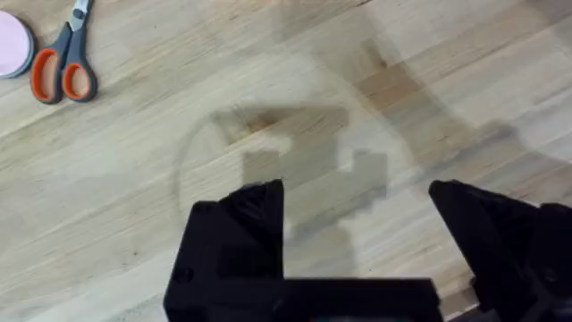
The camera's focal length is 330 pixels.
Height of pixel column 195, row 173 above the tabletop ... 0.000 metres
